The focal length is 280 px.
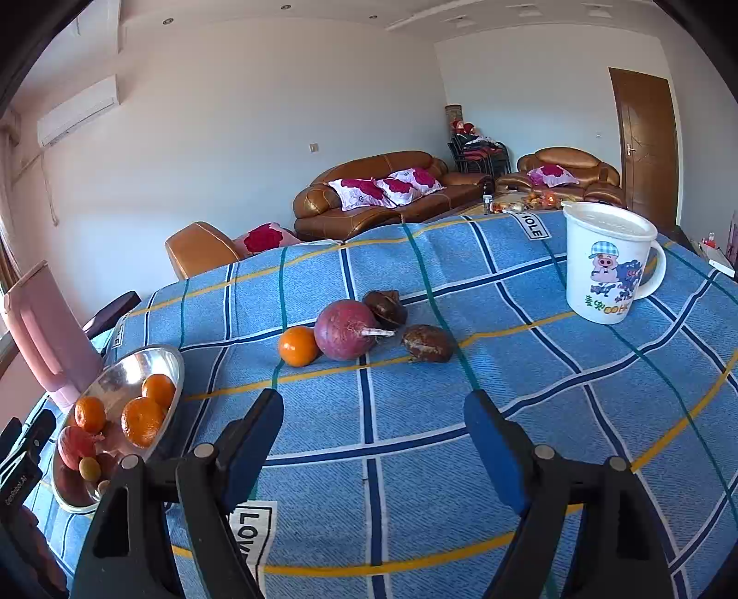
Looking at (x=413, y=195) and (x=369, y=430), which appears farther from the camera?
(x=413, y=195)

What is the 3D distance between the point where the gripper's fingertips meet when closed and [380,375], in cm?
9.1

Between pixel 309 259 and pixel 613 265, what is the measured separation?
30.8 cm

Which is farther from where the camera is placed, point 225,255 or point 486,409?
point 225,255

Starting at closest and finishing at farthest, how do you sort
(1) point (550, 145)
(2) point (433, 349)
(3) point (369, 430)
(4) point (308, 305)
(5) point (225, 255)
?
1. (3) point (369, 430)
2. (2) point (433, 349)
3. (4) point (308, 305)
4. (5) point (225, 255)
5. (1) point (550, 145)

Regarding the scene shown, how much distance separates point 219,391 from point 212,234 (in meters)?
1.221

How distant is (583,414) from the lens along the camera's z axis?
0.140 meters

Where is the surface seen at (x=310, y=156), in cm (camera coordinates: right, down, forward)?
(-61.5, -159.8, 244.6)

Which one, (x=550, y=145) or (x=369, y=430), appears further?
(x=550, y=145)

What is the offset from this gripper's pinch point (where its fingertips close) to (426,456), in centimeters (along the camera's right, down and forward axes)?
(3.2, 4.7, 2.5)

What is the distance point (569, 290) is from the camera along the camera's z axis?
234 mm

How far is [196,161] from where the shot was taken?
178.2cm

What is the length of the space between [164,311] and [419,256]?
1.154 ft

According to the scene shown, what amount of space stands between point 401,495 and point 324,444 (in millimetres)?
64

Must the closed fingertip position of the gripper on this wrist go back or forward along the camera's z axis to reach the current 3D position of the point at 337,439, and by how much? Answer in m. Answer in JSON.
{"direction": "forward", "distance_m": 0.048}

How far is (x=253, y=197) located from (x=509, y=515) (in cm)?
269.6

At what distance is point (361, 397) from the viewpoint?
207mm

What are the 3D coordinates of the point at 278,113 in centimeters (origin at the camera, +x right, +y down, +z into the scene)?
(-89.0, -195.4, 208.0)

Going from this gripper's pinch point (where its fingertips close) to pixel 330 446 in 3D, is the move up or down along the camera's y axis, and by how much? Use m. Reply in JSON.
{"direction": "down", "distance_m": 0.049}

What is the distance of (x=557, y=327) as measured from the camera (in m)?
0.219

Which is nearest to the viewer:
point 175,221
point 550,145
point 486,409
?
point 486,409

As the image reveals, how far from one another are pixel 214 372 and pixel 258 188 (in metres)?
2.484

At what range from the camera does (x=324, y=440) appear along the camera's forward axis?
17.8 centimetres

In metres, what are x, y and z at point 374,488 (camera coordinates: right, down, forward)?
(0.001, 0.099, 0.143)

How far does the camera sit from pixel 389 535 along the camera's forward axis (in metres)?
0.116

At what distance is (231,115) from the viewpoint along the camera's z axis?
1.811 meters

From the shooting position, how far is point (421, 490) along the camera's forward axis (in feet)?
0.445
